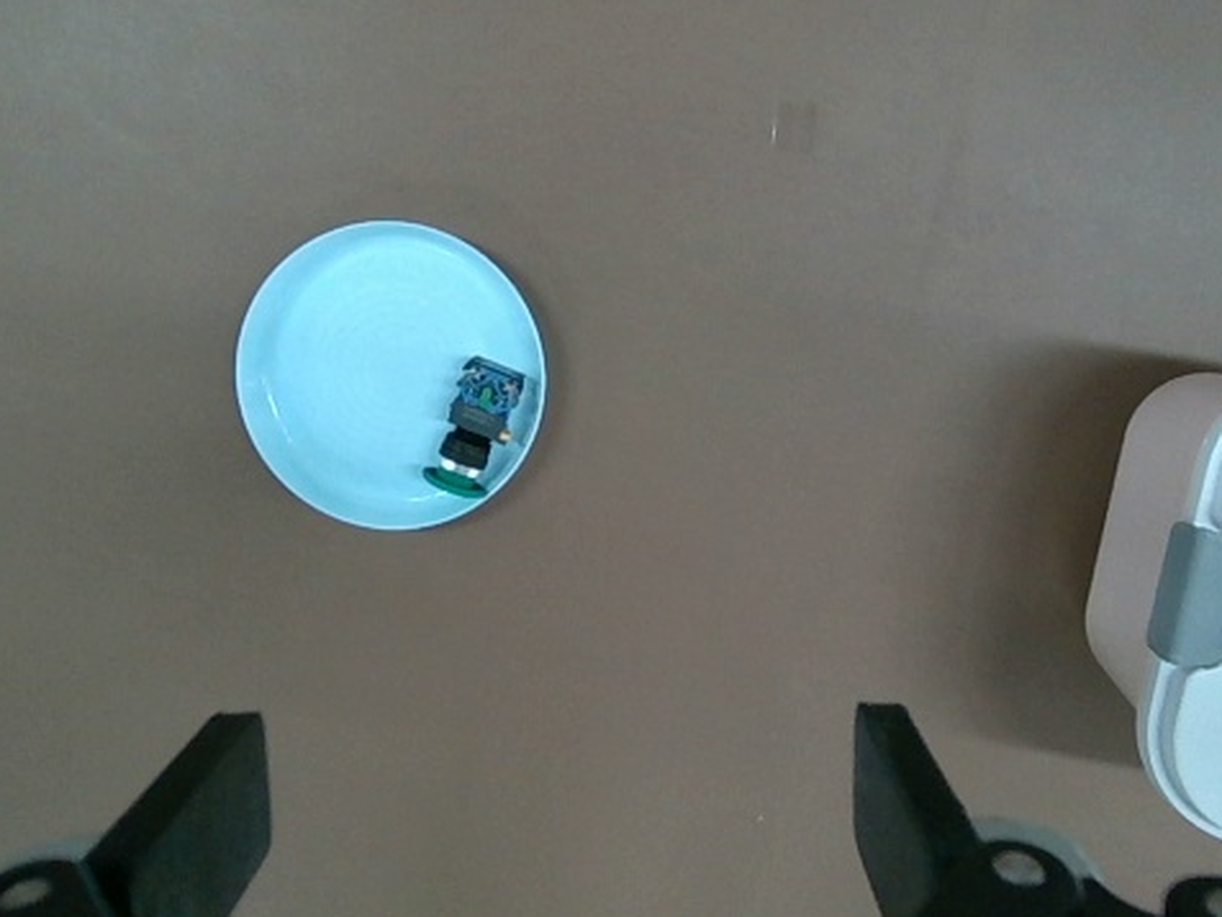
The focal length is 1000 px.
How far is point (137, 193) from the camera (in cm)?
59.9
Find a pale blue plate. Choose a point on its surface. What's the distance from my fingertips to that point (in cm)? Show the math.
Where the fingertips would meet: at (566, 723), depth: about 16.4 cm
Pale blue plate: at (342, 350), depth: about 60.3 cm
Forward = object depth - fingertip depth = 60.3 - 16.4 = 43.9 cm
Right of the fingertips: about -16.3 cm
Down from the fingertips: about -6.0 cm
Distance = sqrt(forward^2 + right^2 + down^2) = sqrt(43.9^2 + (-16.3)^2 + (-6.0)^2) = 47.2 cm
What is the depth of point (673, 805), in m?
0.633
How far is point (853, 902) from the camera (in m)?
0.637
